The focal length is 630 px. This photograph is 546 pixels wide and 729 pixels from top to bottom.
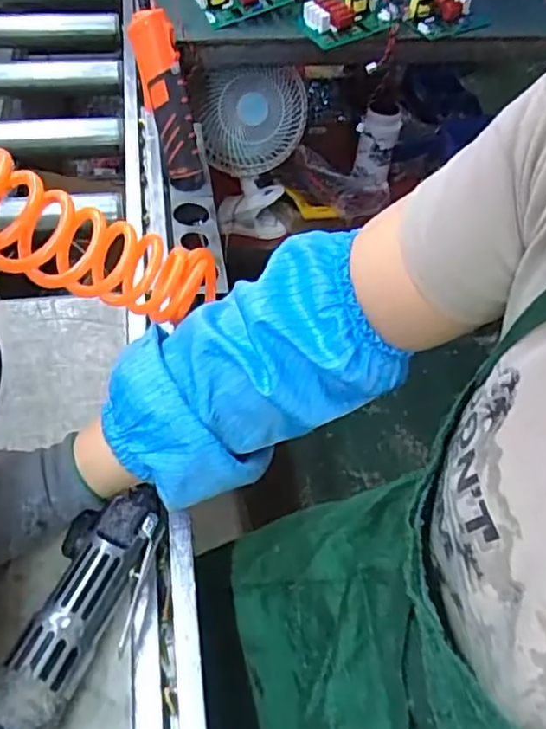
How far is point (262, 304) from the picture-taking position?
36.2 cm

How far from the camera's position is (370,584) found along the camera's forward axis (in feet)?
1.567

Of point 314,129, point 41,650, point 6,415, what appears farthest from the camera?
point 314,129

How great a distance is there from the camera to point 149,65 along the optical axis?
0.623 meters

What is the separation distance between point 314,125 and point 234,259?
380 millimetres

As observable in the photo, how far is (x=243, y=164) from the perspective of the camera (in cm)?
103.3

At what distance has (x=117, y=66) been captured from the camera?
800 mm

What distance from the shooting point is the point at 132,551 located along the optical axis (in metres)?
0.403

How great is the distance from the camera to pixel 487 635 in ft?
0.903

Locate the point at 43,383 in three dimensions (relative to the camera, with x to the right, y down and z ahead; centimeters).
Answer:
(-18.5, 1.3, 50.1)

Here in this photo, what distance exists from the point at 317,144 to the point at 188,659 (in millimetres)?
1124

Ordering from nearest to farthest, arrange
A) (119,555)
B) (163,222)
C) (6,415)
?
(119,555) → (6,415) → (163,222)

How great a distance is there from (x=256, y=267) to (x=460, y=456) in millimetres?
901

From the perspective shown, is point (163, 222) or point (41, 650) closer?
point (41, 650)

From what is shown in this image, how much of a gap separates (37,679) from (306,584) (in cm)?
21.5

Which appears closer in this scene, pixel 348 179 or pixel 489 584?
pixel 489 584

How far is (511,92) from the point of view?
1.492 metres

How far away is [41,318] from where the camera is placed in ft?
1.770

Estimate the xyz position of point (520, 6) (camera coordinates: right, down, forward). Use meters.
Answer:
(0.379, -0.551, 0.917)

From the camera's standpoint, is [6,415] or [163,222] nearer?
[6,415]

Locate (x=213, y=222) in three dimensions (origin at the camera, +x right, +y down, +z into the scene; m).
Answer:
(-0.066, -0.157, 0.669)

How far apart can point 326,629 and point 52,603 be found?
0.212 meters

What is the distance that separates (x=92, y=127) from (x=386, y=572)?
582 mm
